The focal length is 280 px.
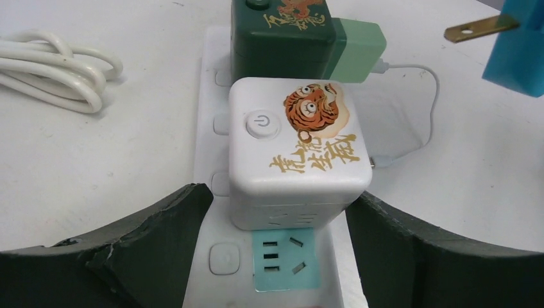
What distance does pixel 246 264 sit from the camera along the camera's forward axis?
14.0cm

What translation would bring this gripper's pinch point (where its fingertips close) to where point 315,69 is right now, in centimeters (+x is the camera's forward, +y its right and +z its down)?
(1.5, 2.5, -7.0)

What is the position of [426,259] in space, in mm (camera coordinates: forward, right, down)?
(67, 37, 25)

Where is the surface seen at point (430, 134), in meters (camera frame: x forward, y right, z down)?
(0.238, 0.132, -0.019)

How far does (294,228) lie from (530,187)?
21.3 cm

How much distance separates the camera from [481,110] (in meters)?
0.26

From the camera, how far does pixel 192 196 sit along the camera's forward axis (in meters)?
0.13

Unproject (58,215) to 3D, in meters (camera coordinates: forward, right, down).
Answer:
(0.162, -0.128, 0.035)

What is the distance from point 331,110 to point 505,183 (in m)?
0.20

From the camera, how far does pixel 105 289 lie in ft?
0.22

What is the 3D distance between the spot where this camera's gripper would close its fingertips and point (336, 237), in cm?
6.3

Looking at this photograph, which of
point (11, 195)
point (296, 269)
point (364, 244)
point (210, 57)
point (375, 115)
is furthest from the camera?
point (375, 115)

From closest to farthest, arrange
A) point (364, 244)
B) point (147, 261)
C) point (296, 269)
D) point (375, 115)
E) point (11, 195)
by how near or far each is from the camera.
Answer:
point (147, 261) → point (364, 244) → point (296, 269) → point (11, 195) → point (375, 115)

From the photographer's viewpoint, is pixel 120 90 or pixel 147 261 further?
pixel 120 90

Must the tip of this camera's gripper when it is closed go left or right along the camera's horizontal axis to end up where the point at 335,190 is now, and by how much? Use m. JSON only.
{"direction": "right", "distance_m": 0.024}

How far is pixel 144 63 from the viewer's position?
0.749 ft

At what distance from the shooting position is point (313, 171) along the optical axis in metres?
0.11

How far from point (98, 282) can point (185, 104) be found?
0.551 ft

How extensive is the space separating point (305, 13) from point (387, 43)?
0.568 ft

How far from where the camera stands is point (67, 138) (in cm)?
18.6

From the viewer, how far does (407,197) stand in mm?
205

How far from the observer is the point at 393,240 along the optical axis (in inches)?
3.39

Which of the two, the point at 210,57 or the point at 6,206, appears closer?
the point at 6,206

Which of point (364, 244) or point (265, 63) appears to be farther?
point (265, 63)

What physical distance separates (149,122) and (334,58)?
0.456ft

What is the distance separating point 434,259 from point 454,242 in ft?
0.05

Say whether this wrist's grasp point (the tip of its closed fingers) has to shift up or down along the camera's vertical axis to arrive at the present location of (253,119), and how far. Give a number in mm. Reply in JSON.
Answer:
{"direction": "up", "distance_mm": 34}
